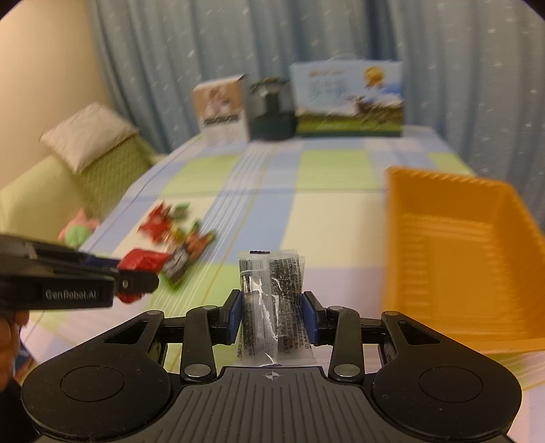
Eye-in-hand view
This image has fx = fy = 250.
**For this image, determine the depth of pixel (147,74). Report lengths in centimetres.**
around 107.0 cm

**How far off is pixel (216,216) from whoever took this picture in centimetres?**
around 42.4 cm

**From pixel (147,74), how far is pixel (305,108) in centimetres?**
around 105.5 cm

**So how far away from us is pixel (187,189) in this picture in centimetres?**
around 52.2 cm

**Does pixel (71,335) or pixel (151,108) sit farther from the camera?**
pixel (151,108)

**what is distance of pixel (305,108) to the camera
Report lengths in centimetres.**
around 58.9 cm

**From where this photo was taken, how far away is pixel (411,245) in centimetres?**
around 30.0 cm

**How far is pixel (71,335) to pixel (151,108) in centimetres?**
around 140.7 cm

